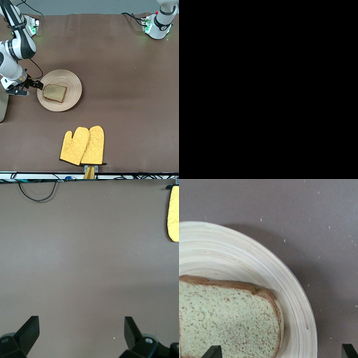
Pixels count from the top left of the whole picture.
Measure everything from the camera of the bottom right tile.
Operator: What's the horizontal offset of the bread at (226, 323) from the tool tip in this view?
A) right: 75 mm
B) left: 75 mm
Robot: B
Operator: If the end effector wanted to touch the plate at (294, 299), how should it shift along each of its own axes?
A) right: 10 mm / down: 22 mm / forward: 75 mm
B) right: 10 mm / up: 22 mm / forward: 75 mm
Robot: B
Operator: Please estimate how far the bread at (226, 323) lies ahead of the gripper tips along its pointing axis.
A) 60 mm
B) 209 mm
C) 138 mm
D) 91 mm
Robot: D
